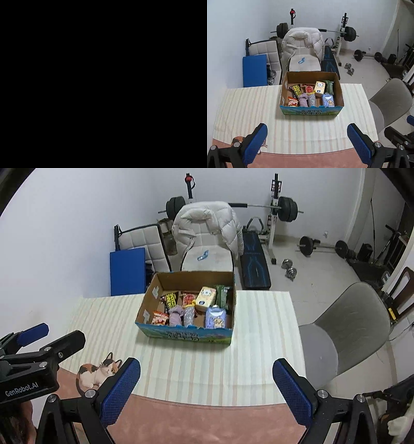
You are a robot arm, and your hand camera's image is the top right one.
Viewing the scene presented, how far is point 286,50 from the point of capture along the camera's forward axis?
130.6 cm

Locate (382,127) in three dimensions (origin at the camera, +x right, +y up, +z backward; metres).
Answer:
(0.724, -0.414, -0.695)

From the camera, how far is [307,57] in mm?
1342

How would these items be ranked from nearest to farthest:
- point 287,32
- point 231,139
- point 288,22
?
point 231,139, point 287,32, point 288,22

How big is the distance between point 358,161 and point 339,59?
1.919 metres

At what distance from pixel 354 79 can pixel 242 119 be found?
1.744 meters

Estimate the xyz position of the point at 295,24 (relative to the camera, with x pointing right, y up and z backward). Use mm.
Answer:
(-272, 1129, -1583)

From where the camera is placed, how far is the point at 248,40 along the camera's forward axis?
2.855 feet

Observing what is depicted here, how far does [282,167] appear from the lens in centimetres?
30.9

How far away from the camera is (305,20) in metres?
1.557

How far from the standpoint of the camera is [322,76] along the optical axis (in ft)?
2.111

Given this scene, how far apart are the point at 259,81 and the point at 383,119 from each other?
1.353 metres

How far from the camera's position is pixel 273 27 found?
1.595 m

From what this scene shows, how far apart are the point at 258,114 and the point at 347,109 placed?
1.718 ft

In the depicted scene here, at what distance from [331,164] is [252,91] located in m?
0.644

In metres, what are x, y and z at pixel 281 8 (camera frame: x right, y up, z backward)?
(-0.488, 1.373, -1.324)

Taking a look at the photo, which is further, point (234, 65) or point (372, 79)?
point (372, 79)

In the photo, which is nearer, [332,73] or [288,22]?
[332,73]

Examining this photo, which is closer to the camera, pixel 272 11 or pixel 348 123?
pixel 348 123

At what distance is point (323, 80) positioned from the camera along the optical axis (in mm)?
649

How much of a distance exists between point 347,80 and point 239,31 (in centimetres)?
171.9

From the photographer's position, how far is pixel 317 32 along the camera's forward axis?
117.1cm

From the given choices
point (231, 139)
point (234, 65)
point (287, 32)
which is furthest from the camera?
point (287, 32)
